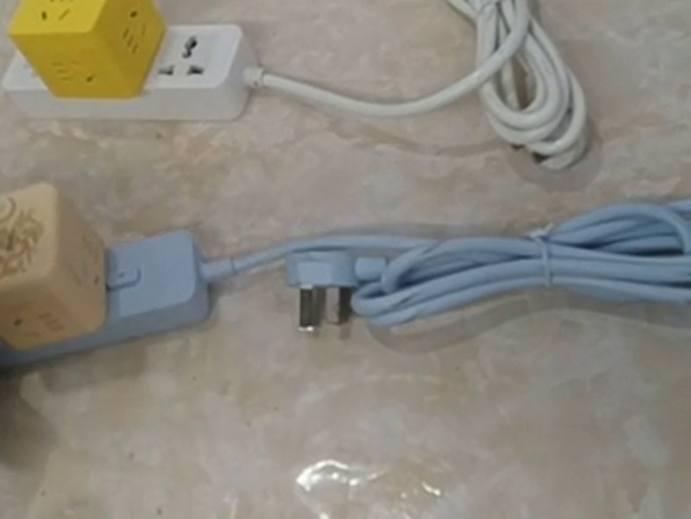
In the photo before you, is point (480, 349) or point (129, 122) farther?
point (129, 122)

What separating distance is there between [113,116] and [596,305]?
0.30 m

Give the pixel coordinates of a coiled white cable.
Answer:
(521, 71)

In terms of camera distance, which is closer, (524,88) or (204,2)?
(524,88)

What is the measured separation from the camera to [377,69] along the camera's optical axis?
51.0 cm

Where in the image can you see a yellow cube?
[83, 21]

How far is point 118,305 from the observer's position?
435mm

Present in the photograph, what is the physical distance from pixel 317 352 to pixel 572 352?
0.390 ft

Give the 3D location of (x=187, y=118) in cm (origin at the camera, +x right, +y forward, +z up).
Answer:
(-9.3, 51.9, 8.3)

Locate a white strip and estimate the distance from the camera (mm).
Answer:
[189, 71], 501 mm

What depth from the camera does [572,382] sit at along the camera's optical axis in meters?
0.39

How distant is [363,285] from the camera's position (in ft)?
1.36

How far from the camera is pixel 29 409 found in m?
0.45

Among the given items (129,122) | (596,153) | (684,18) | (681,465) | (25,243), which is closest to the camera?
(681,465)

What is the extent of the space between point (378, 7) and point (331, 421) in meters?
0.26

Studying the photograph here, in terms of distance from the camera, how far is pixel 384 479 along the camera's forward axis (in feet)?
1.28

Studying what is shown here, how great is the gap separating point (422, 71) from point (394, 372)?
18.1cm

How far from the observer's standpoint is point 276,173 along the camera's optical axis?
0.49 meters

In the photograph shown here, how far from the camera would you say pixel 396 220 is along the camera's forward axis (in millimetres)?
455

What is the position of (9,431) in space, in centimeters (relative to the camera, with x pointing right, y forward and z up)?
(-17.3, 44.2, -9.1)
